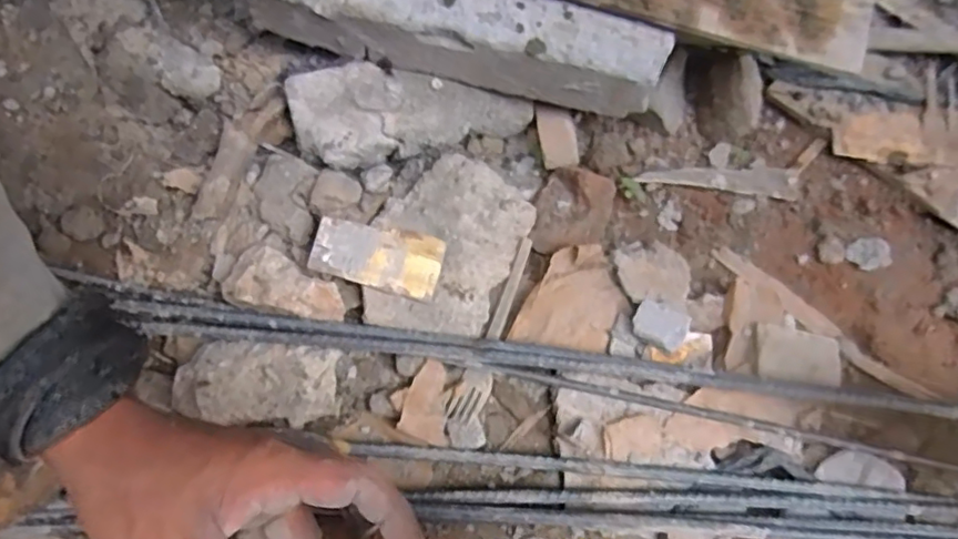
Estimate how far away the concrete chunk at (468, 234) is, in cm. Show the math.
Edge pixels: (485, 163), (407, 329)
Real size: about 14.8 cm
Size in the image = sqrt((485 - 407)^2 + (329 - 163)^2) = 183 px
Focal length: about 640 px
Distance from the camera = focal length * real size / size in the image = 640 * 14.8 / 183 = 51.8 cm
